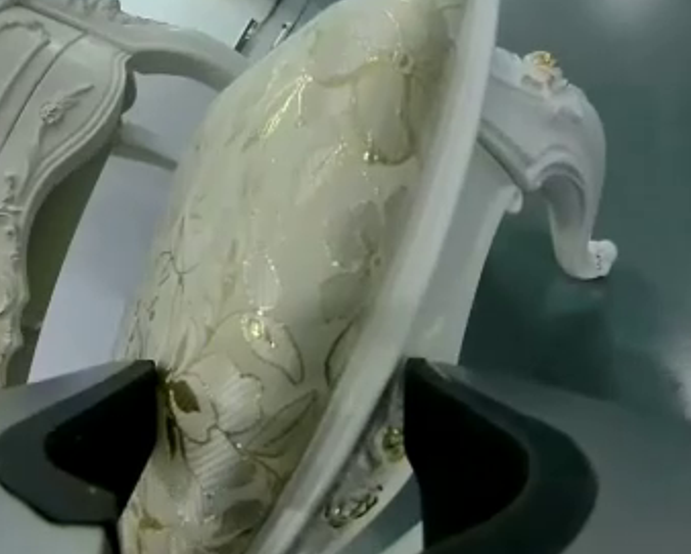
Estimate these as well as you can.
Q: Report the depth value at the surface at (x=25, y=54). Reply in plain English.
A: The surface at (x=25, y=54) sits 172 millimeters from the camera.
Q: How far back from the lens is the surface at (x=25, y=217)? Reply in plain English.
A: From the viewpoint of this photo, the surface at (x=25, y=217) is 207 millimeters away.
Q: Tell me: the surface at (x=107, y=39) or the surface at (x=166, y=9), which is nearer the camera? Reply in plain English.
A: Checking the surface at (x=107, y=39) against the surface at (x=166, y=9), the one with less depth is the surface at (x=107, y=39).
